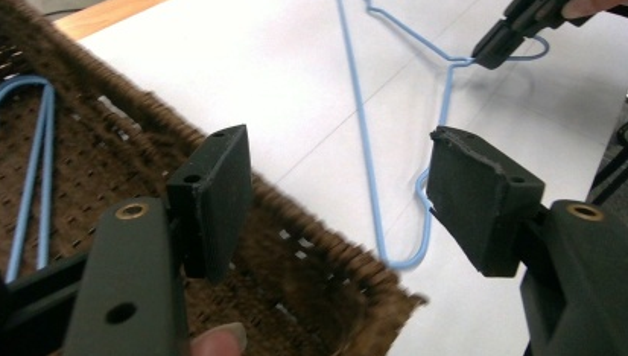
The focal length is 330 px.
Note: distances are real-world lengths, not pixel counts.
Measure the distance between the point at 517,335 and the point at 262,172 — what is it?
0.21 m

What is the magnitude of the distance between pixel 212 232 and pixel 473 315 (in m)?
0.20

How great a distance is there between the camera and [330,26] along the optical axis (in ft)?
1.29

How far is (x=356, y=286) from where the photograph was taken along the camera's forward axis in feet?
0.37

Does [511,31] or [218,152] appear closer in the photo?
[218,152]

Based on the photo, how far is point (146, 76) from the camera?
331 millimetres

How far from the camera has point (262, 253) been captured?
158 mm

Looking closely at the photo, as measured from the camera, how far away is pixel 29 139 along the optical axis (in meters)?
0.28

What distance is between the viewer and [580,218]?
6.9 centimetres

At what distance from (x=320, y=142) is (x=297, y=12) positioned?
8.31 inches

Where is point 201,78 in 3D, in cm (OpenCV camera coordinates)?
(-11.3, -10.0, 33.2)

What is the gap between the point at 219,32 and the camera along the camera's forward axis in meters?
0.38

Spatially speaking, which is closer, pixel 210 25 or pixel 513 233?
pixel 513 233

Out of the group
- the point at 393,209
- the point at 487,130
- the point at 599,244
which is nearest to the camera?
the point at 599,244

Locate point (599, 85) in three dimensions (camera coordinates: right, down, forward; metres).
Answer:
(0.301, -0.097, 0.342)

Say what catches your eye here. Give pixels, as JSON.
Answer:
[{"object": "hanger", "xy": [406, 260]}]

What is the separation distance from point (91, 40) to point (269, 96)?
219 millimetres

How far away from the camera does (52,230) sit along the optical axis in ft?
0.76
